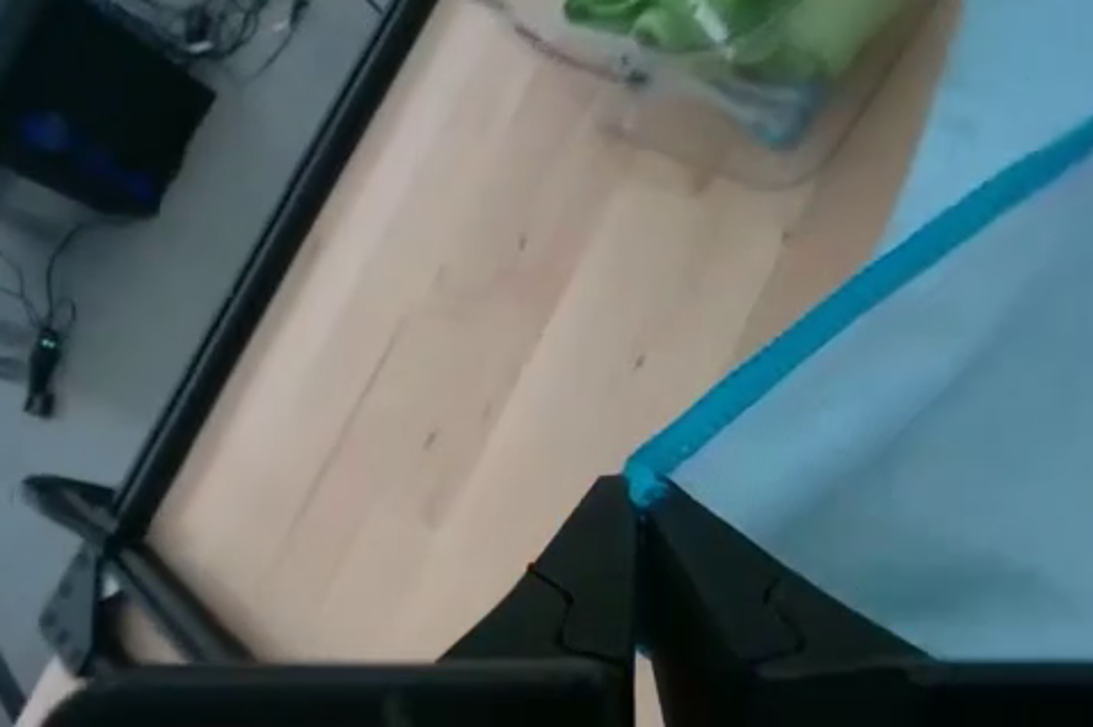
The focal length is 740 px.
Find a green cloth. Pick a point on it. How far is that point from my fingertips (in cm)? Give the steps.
Where the fingertips would meet: at (636, 516), depth ≈ 11.0 cm
Green cloth: at (769, 24), depth ≈ 29.2 cm
Forward = object depth − fingertip depth = 29.2 − 11.0 = 18.2 cm
Right of the fingertips ≈ 7.0 cm
Down from the fingertips ≈ -16.3 cm
Straight-line distance = √(forward² + right² + down²) = √(18.2² + 7.0² + (-16.3)²) = 25.4 cm
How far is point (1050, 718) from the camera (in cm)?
3.6
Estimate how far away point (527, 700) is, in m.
0.035
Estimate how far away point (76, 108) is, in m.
2.006
